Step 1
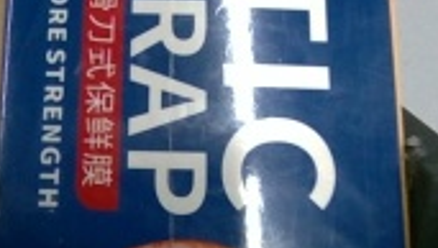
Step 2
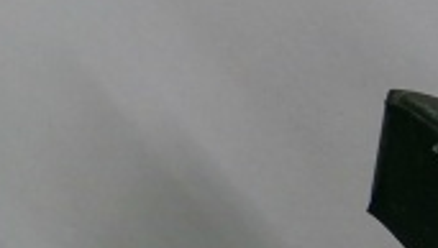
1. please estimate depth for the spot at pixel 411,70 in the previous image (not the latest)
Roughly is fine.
~19 centimetres
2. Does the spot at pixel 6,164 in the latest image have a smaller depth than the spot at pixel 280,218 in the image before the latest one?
nope
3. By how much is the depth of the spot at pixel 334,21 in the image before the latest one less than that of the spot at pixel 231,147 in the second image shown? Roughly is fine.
7 centimetres
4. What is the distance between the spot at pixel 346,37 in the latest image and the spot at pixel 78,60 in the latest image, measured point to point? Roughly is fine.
~8 centimetres
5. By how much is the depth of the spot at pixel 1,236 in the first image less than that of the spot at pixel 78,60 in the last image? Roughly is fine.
8 centimetres
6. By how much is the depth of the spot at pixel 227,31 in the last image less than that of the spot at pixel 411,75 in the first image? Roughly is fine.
3 centimetres
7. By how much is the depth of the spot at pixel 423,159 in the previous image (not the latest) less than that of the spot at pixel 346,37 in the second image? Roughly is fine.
9 centimetres
